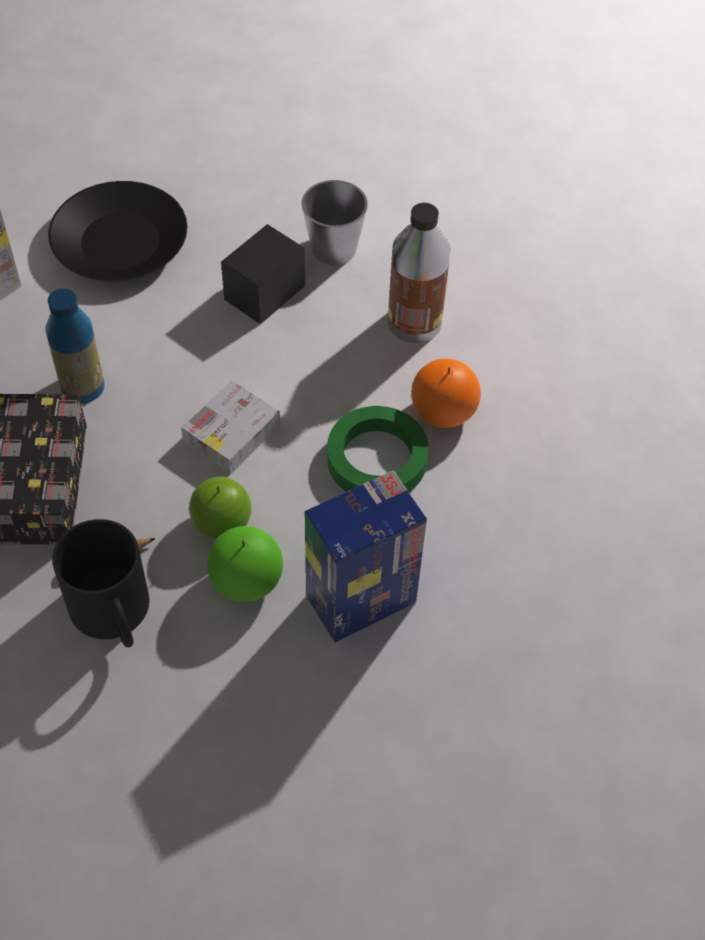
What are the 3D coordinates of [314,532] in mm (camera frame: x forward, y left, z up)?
(1230, 35, -58)

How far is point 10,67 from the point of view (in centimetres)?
181.7

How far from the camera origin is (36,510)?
134.6cm

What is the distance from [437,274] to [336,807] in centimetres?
58.9

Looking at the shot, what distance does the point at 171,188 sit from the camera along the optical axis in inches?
66.65

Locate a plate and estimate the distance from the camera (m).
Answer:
[117,230], 1.644 m

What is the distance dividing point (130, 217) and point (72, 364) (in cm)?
29.8

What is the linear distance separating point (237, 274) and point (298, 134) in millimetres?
321

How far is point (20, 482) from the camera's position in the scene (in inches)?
53.75

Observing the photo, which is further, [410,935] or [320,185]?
[320,185]

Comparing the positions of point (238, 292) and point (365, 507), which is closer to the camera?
point (365, 507)

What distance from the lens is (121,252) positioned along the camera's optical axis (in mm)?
1624

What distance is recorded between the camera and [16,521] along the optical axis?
53.38 inches

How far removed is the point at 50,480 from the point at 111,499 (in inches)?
3.26

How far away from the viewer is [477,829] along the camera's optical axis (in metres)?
1.233

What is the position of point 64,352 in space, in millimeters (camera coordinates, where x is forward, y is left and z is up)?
(1424, 310, 126)

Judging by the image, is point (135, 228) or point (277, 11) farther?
point (277, 11)

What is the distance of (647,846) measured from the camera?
1.227m
